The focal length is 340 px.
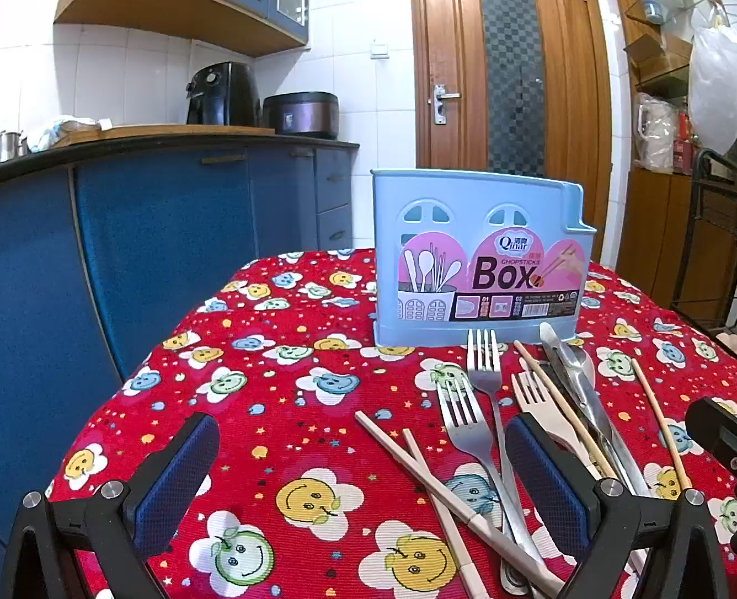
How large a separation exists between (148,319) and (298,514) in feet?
1.789

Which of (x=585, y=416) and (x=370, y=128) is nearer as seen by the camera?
(x=585, y=416)

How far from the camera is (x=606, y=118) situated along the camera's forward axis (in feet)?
3.437

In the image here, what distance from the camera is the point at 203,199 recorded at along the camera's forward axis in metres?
0.628

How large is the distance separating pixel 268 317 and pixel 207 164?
48.3 cm

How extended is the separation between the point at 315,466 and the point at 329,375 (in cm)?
7.4

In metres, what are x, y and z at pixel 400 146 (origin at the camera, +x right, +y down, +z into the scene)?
(0.142, -0.674, 1.389)

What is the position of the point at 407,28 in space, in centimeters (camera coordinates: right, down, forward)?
(17.7, -120.6, 114.9)

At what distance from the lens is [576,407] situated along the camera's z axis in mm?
176

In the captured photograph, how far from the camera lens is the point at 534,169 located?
1.255 meters

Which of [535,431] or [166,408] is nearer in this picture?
[535,431]

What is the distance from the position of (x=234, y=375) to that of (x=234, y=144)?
65.9cm

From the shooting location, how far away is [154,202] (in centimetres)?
50.1

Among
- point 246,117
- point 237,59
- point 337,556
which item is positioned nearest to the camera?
point 337,556

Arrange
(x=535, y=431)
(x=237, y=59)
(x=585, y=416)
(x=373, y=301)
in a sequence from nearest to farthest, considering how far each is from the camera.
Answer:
(x=535, y=431)
(x=585, y=416)
(x=373, y=301)
(x=237, y=59)

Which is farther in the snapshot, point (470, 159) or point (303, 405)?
point (470, 159)

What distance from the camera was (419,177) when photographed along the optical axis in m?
0.221

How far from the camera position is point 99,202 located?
0.389 metres

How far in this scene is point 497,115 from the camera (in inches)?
47.51

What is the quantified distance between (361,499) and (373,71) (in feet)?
5.223

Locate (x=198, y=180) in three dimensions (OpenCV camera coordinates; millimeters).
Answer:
(-344, -248, 605)

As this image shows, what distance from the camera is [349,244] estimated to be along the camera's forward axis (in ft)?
5.111

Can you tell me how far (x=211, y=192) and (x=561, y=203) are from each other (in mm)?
658
